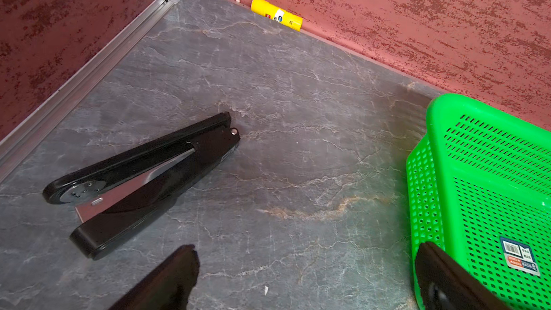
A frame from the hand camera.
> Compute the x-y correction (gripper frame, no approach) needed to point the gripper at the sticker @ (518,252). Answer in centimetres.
right by 29.1 cm; down by 20.0 cm
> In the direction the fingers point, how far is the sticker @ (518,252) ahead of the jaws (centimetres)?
14.3 cm
